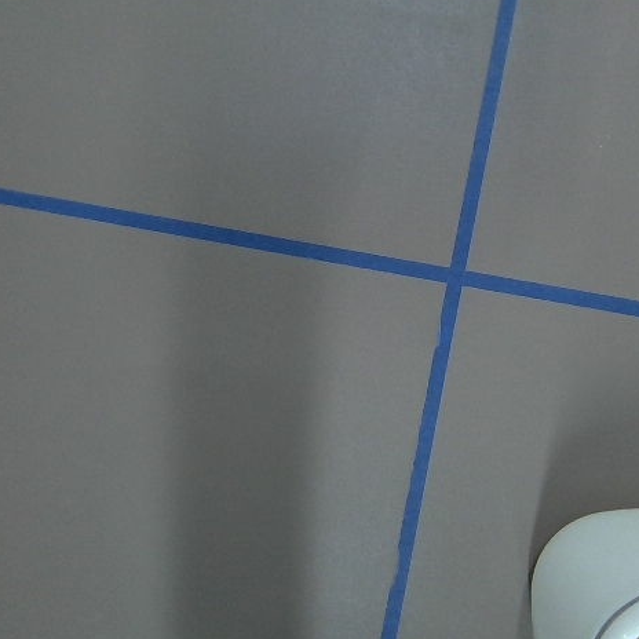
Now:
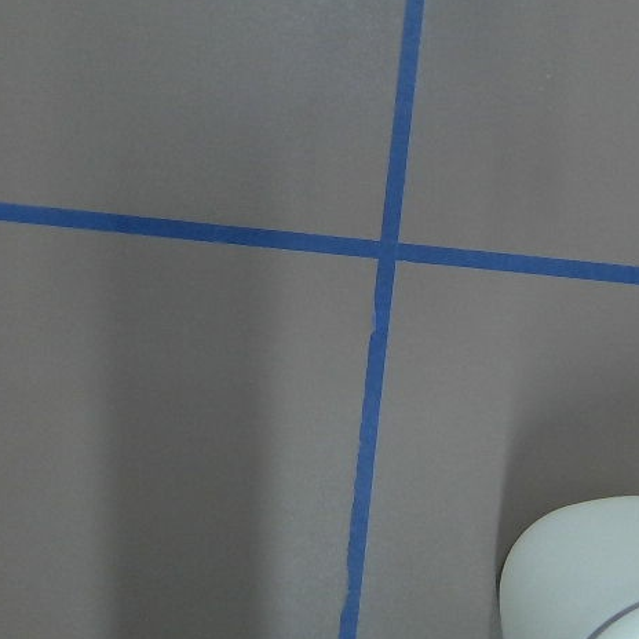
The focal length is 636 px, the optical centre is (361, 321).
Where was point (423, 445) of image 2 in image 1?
[473, 448]
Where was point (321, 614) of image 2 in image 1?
[372, 589]
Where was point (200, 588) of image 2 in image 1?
[269, 556]
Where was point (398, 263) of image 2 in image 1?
[464, 288]
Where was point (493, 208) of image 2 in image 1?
[551, 247]
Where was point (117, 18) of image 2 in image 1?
[241, 62]
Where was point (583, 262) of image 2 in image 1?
[626, 299]
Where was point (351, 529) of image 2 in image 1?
[404, 516]
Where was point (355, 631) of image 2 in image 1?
[401, 606]
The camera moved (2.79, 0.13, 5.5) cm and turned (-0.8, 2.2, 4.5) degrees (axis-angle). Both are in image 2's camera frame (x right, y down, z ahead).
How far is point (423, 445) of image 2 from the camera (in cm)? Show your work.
Match in image 1: (473, 448)
Lens distortion: small
Corrected for the turn = (473, 448) rotated by (0.8, -2.2, -4.5) degrees = (457, 430)
Parallax in x = 457 - 423 = 34 px
Pixels from centre = 457 - 361 = 96 px
Depth = (focal length * move right - pixels from centre * move ahead) / parallax = (636 * 2.79 - 96 * 5.5) / 34 = (1774.44 - 528) / 34 = 1246.44 / 34 = 36.7 cm
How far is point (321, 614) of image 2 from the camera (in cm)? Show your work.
Match in image 1: (372, 589)
Lens distortion: small
Corrected for the turn = (372, 589) rotated by (0.8, -2.2, -4.5) degrees = (368, 578)
Parallax in x = 368 - 321 = 47 px
Pixels from centre = 368 - 361 = 7 px
Depth = (focal length * move right - pixels from centre * move ahead) / parallax = (636 * 2.79 - 7 * 5.5) / 47 = (1774.44 - 38.5) / 47 = 1735.94 / 47 = 36.9 cm
